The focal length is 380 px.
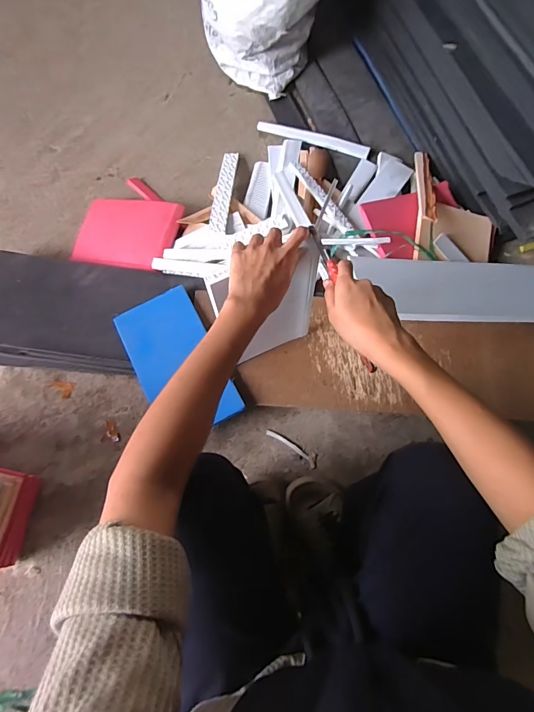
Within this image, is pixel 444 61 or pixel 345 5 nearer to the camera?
pixel 444 61

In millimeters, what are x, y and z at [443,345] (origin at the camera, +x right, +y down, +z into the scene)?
(333, -20, 720)

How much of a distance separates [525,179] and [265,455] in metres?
0.694

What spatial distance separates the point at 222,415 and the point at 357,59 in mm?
1047

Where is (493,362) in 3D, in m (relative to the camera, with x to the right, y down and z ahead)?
(0.416, 0.012, 0.700)

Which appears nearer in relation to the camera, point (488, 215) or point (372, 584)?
point (372, 584)

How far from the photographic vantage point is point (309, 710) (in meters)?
0.363

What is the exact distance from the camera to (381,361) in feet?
1.236

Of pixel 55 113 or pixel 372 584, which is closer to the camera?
pixel 372 584

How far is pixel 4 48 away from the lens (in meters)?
1.079

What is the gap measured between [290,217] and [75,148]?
60.1 centimetres

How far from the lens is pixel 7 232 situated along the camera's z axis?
881 mm

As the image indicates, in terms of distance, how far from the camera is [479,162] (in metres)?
0.786

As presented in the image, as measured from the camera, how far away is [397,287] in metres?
0.788

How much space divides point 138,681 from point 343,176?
0.960 meters

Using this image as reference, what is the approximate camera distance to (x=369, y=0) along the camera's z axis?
1.073 m

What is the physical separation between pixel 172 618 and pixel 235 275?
32.5 cm

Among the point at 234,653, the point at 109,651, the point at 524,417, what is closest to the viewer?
the point at 109,651

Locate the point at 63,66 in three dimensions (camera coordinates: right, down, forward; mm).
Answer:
(-562, -799, 1053)

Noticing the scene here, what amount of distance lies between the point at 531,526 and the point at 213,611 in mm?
291

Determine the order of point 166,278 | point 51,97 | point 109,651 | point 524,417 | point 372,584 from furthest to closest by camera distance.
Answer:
point 51,97 > point 166,278 > point 524,417 > point 372,584 > point 109,651

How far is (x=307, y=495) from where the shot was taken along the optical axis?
683 mm

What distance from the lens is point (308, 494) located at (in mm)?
684
